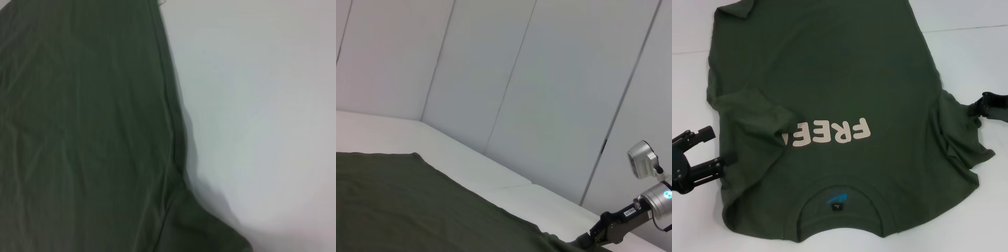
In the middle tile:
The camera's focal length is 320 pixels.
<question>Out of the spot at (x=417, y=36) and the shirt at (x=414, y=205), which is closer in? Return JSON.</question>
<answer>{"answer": "shirt at (x=414, y=205)"}</answer>
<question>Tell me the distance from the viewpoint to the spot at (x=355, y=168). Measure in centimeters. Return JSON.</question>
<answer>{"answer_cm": 62.4}</answer>
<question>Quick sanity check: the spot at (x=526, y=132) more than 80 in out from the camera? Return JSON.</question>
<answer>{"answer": false}</answer>
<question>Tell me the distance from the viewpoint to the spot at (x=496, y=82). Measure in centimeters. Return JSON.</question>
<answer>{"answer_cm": 111.0}</answer>
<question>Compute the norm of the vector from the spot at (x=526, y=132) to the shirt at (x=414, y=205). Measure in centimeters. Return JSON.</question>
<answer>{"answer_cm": 54.5}</answer>
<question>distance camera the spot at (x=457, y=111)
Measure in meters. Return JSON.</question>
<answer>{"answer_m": 1.190}</answer>
